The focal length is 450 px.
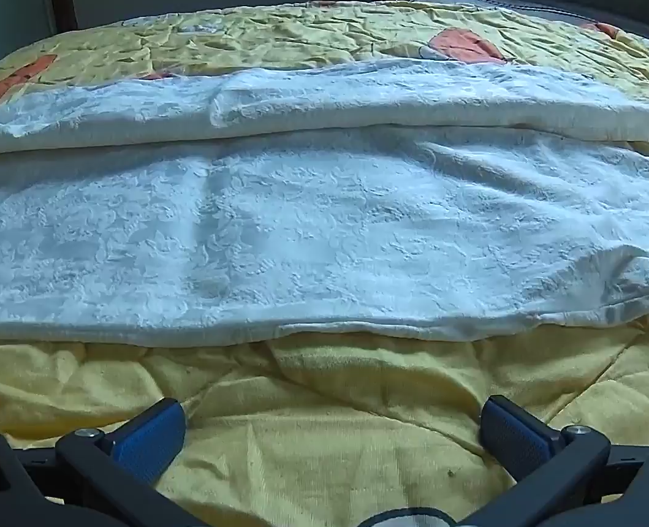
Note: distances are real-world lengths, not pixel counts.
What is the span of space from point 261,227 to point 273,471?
0.112 metres

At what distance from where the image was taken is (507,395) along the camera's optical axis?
0.463 feet

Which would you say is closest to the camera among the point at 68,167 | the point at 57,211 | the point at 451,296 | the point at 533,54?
the point at 451,296

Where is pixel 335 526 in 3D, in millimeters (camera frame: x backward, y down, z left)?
(-112, 72, -3)

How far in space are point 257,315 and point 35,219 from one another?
15.5 centimetres

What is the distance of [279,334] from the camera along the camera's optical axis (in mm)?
150

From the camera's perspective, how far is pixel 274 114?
0.255m

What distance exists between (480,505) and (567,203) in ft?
0.538

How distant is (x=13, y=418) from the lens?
132 mm

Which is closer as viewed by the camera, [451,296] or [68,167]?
[451,296]

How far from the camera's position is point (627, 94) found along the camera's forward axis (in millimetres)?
392

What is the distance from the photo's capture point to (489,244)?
7.63 inches

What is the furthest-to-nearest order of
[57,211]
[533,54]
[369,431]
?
[533,54] > [57,211] > [369,431]

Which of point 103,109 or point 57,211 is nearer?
point 57,211

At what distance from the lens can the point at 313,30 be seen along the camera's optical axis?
1.671 feet

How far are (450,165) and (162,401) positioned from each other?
19.1 centimetres

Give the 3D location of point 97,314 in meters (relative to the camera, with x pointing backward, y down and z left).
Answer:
(-0.161, 0.018, 0.087)

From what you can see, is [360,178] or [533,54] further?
[533,54]

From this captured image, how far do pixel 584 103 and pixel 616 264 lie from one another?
17.5 centimetres

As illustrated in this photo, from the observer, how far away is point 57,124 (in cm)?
25.6

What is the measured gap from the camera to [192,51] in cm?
46.6

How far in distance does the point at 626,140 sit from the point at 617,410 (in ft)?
0.862

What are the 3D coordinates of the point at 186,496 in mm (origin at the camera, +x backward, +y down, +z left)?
(-119, 68, 41)
